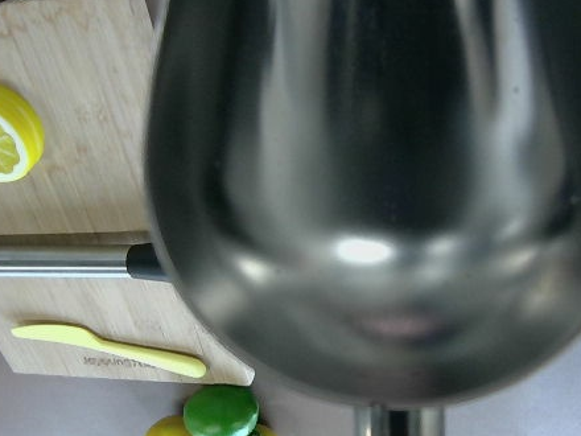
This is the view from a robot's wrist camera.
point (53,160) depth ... 0.43 m
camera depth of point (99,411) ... 0.62 m
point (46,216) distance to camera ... 0.46 m
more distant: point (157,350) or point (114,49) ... Point (157,350)
